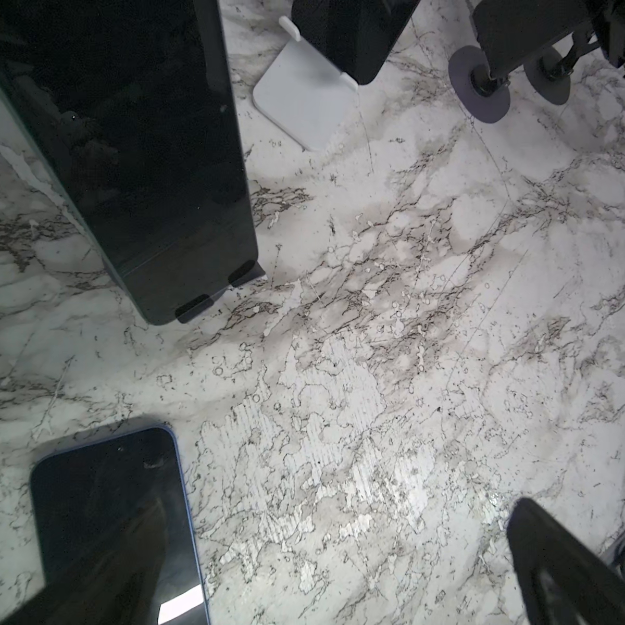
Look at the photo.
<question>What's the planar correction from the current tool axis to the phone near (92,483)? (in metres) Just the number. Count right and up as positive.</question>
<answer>[-0.131, -0.072]</answer>
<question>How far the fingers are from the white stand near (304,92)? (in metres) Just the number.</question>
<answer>0.297</answer>
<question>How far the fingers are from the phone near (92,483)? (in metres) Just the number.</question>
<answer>0.167</answer>
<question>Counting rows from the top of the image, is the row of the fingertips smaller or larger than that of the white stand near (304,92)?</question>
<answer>larger</answer>
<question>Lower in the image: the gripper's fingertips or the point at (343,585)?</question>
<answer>the point at (343,585)</answer>
